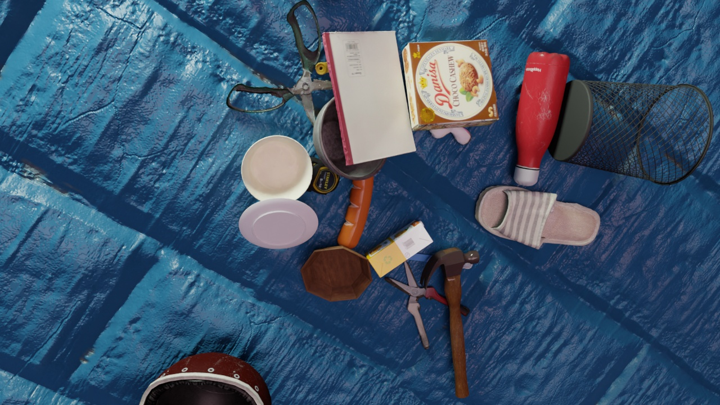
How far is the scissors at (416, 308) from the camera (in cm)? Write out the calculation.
Edges: (385, 277), (469, 311)
Real span parallel to the image plane ~ 17.9 cm
Span in the image = sqrt((469 - 385)**2 + (311 - 277)**2) = 91 px
Focal length ~ 520 px
Distance from the camera = focal length * real span / span in the image = 520 * 17.9 / 91 = 102.3 cm
